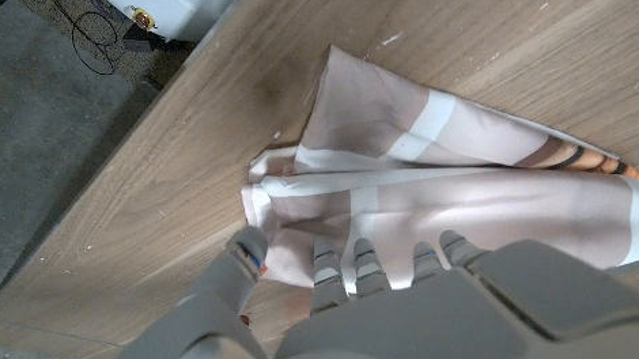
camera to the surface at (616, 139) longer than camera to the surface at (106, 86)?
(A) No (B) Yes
A
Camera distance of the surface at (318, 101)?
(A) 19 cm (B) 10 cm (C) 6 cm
A
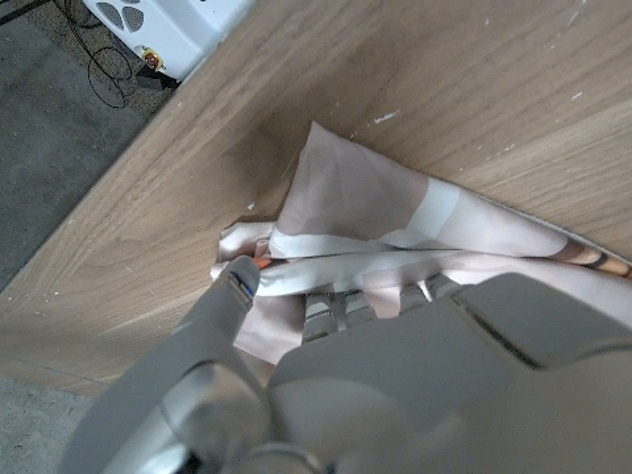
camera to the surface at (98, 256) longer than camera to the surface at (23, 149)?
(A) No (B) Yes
A
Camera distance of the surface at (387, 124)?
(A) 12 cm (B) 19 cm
A
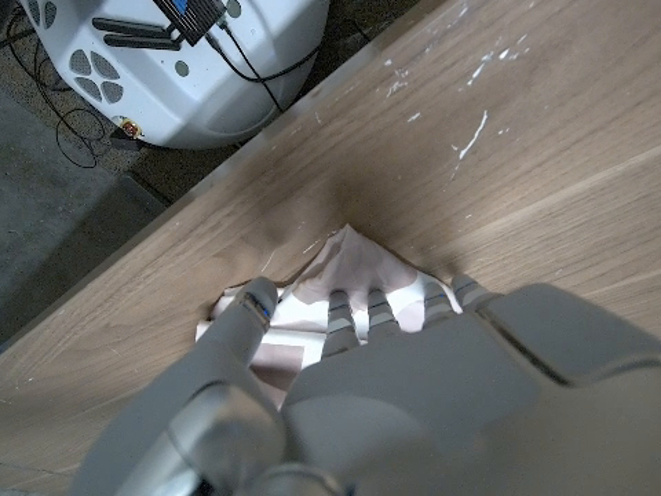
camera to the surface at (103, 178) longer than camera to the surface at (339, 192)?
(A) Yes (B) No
A
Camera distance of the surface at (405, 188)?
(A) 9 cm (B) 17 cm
B
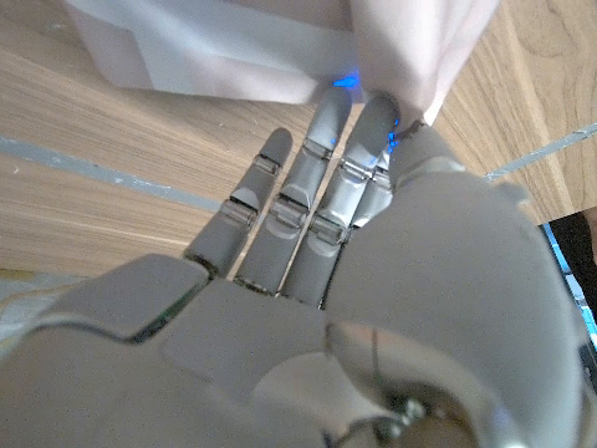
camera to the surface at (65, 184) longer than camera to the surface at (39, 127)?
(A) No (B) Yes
B
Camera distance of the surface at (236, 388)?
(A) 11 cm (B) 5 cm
B
